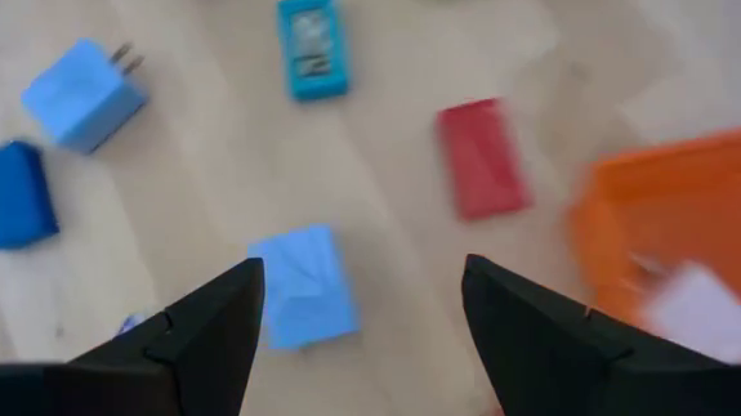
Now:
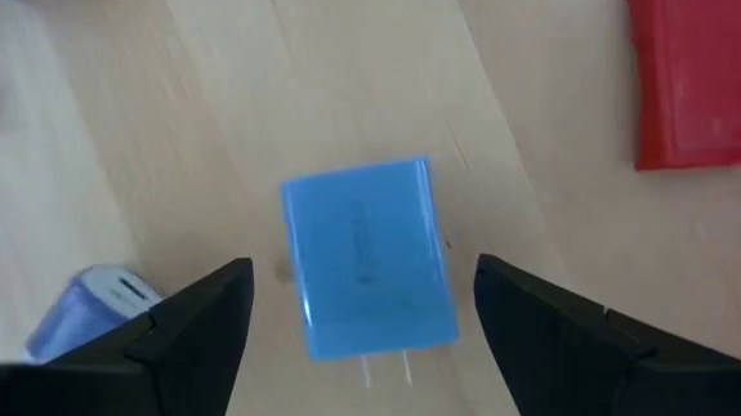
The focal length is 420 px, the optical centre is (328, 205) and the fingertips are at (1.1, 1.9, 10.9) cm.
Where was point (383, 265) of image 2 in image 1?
[312, 285]
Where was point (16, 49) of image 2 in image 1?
[90, 187]
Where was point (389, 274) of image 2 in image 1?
[316, 291]
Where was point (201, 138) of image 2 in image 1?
[200, 226]
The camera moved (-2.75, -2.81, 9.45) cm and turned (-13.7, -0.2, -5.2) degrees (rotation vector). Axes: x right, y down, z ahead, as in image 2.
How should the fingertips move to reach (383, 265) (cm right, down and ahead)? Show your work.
Match in image 1: (312, 285)
Lens distortion: small
Without the rotation = (312, 285) rotated by (13.7, 0.2, 5.2) degrees = (311, 182)
Shift in y = 182 - 265 = -83 px
Pixels from centre = 182 - 205 = -23 px
Depth = (focal length * move down - pixels from centre * move ahead) / shift = (420 * (-2.81) - (-23) * 9.45) / (-83) = (-1180.2 - (-217.35)) / (-83) = -962.85 / (-83) = 11.6 cm
Right of the camera = (x - centre x) * depth / focal length = (383 - 328) * 11.6 / 420 = 1.5 cm
Down from the camera = (y - centre y) * depth / focal length = (265 - 205) * 11.6 / 420 = 1.7 cm
From the fingertips = (right, down, depth) - fingertips = (1.5, 1.7, 11.6) - (1.1, 1.9, 10.9) = (0.4, -0.2, 0.7) cm
Between the fingers? maybe
